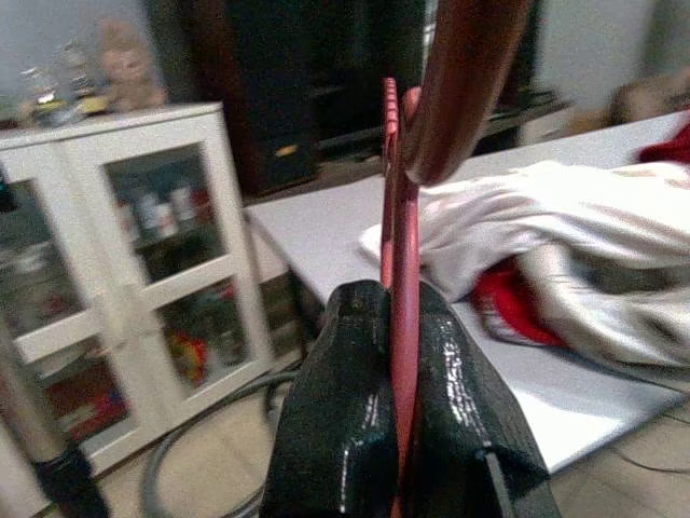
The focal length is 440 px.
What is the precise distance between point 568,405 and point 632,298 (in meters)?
0.10

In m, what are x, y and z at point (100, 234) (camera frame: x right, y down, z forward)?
(-0.502, -0.048, 0.887)

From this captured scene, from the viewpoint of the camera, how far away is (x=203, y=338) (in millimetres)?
1102

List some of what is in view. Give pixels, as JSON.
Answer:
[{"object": "red hanger", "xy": [404, 247]}]

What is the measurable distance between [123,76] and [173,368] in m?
0.76

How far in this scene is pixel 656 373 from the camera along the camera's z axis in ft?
1.03

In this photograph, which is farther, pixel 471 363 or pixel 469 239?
pixel 469 239

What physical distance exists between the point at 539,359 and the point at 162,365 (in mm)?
929

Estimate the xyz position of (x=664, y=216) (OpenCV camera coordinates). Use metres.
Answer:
(0.234, -0.031, 0.323)

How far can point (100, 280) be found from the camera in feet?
2.97

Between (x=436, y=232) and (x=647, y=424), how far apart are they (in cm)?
23.3

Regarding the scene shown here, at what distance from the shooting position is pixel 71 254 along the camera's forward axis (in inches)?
34.03

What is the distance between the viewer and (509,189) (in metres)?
0.39

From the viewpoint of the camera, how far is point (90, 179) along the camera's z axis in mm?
851

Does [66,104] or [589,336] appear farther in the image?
[66,104]

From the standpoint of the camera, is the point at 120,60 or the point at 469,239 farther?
the point at 120,60

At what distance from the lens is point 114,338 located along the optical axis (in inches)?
37.42

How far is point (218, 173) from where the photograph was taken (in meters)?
0.99
